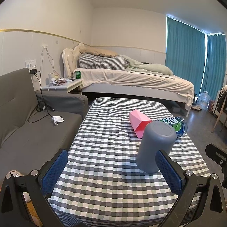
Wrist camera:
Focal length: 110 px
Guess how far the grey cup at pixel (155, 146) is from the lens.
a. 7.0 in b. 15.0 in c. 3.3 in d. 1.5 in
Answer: a
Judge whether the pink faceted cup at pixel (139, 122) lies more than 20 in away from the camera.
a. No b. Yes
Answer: a
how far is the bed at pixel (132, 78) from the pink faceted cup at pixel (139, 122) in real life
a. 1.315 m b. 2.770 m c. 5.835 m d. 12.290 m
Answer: a
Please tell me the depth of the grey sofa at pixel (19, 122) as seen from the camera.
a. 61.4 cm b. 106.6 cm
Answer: a
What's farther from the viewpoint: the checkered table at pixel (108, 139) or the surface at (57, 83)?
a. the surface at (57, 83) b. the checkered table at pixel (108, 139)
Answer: a
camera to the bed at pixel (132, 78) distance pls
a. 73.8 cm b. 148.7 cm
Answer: b
